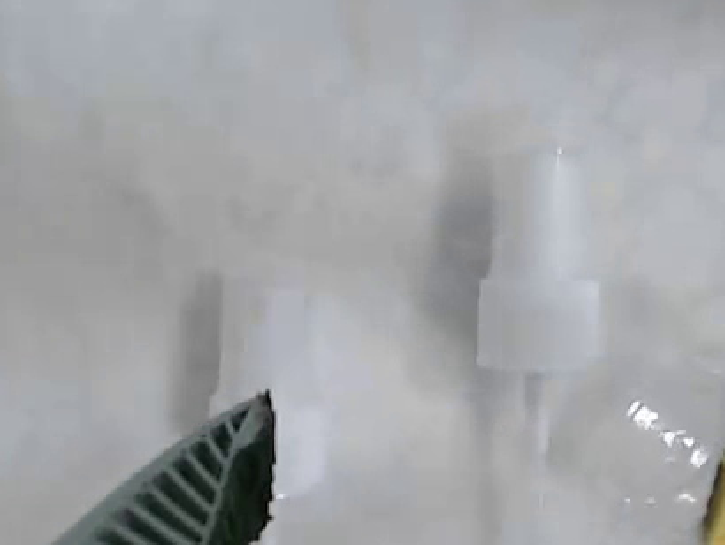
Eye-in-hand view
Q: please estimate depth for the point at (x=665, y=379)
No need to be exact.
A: 168 mm.
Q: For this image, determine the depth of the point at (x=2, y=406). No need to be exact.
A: 168 mm.
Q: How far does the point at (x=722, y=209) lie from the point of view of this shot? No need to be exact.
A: 165 mm.
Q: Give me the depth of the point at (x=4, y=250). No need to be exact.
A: 165 mm.
